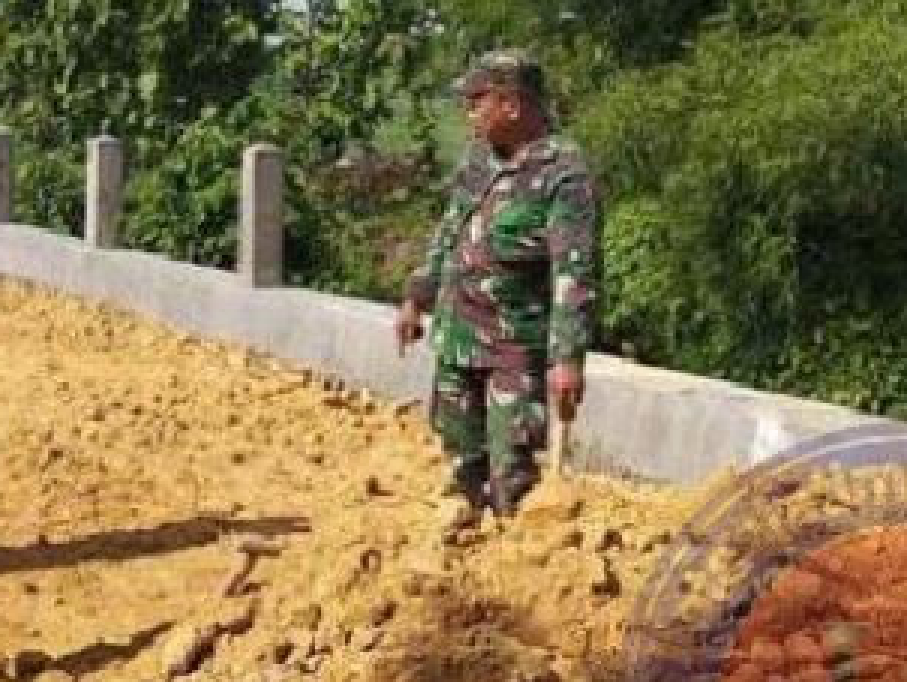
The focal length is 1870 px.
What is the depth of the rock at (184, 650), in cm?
415.6
